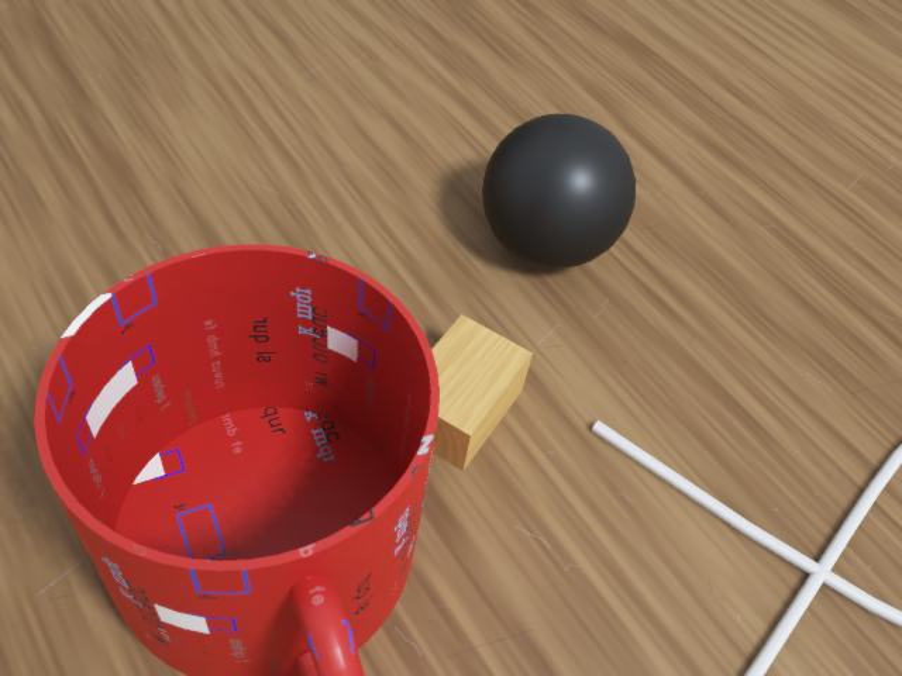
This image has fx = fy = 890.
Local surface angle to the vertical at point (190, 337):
0 degrees
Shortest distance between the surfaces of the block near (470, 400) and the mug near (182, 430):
1.0 cm
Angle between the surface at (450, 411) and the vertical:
90 degrees
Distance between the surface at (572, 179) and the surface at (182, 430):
16.0 cm
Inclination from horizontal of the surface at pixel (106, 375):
90 degrees
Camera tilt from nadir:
39 degrees
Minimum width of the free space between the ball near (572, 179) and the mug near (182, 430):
9.1 cm
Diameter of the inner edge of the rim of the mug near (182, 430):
9.0 cm
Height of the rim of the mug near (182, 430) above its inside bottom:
7.6 cm
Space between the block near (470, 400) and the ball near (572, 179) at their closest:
4.1 cm
